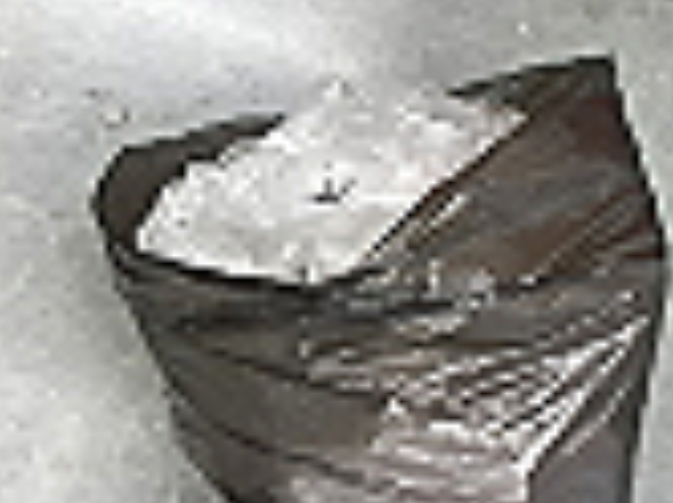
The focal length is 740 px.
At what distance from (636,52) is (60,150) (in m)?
0.484

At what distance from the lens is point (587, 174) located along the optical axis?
1.246 ft

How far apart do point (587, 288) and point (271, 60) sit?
0.984 ft

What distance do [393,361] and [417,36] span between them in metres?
0.323

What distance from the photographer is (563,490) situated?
0.357m

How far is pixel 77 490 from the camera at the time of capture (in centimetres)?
52.4

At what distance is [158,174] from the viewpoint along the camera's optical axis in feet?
1.347

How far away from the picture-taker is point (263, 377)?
36.5cm

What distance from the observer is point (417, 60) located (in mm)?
577

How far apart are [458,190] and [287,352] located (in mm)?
111

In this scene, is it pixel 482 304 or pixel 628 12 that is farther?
pixel 628 12

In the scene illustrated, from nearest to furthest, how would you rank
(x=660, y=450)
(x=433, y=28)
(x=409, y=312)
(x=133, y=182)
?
(x=409, y=312), (x=133, y=182), (x=433, y=28), (x=660, y=450)

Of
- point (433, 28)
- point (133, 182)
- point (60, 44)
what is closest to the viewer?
point (133, 182)

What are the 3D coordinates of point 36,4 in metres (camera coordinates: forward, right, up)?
(0.501, -0.189, 0.159)

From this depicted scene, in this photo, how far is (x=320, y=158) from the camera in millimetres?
347

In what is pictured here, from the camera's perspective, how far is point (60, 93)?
1.667 ft

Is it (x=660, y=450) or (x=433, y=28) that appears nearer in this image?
(x=433, y=28)

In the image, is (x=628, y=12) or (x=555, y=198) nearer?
(x=555, y=198)

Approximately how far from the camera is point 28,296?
50.9 cm

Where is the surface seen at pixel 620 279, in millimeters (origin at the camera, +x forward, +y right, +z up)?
(363, 146, -15)

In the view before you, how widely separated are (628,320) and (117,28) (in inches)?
14.94

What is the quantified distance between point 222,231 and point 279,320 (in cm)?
5.1

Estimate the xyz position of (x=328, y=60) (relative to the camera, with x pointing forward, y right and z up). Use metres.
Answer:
(0.557, -0.005, 0.144)
